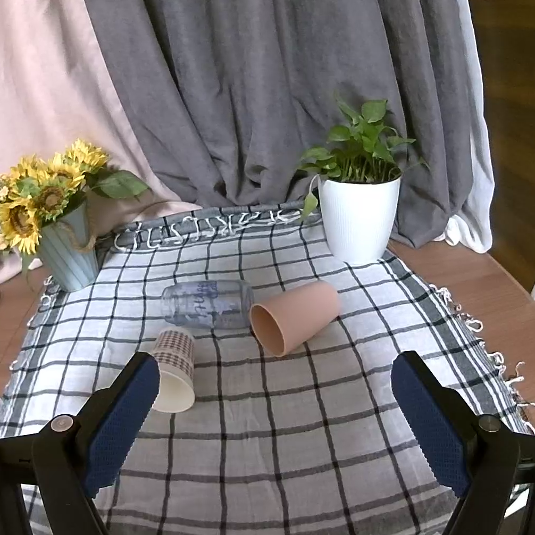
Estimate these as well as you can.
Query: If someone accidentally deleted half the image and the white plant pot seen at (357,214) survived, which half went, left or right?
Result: Left.
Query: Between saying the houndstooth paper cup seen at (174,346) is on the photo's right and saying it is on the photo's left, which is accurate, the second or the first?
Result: The second.
